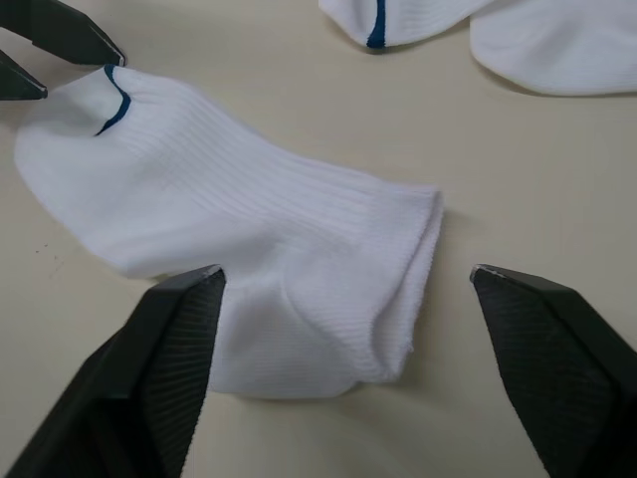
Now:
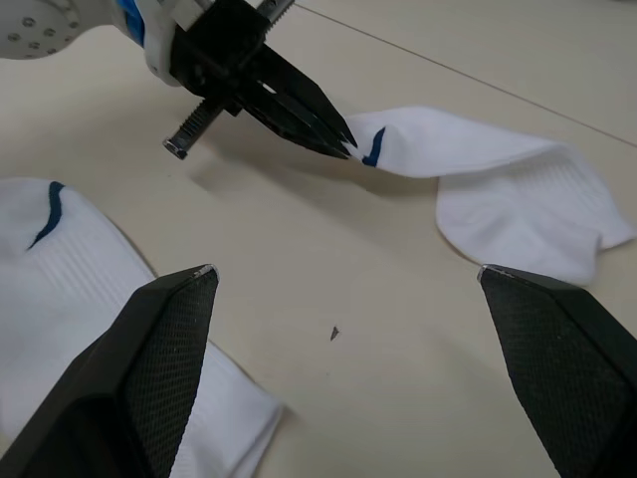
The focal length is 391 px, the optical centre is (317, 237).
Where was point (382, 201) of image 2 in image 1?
[392, 48]
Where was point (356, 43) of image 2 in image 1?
out of view
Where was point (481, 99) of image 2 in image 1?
out of view
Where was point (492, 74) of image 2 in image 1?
out of view
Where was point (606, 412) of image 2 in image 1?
on the gripper
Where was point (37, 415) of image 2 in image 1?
on the gripper
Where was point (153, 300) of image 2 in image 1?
on the gripper
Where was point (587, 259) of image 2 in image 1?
out of view
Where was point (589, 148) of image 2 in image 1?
out of view
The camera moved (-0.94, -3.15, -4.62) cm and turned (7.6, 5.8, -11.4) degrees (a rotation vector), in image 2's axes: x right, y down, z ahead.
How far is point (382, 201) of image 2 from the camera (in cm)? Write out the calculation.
Same point in image 1: (392, 48)
Lens distortion: small
Without the rotation = (392, 48) rotated by (-7.6, -5.8, 11.4) degrees = (377, 124)
Disparity in y = 124 - 201 = -77 px
Pixels from centre = 124 - 237 = -113 px
Depth = (focal length * move down - pixels from centre * move ahead) / disparity = (391 * (-3.15) - (-113) * (-4.62)) / (-77) = (-1231.65 - 522.06) / (-77) = -1753.71 / (-77) = 22.8 cm
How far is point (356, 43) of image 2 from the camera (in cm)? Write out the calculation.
Same point in image 1: out of view, so can't triangulate
Depth ≈ 33.7 cm
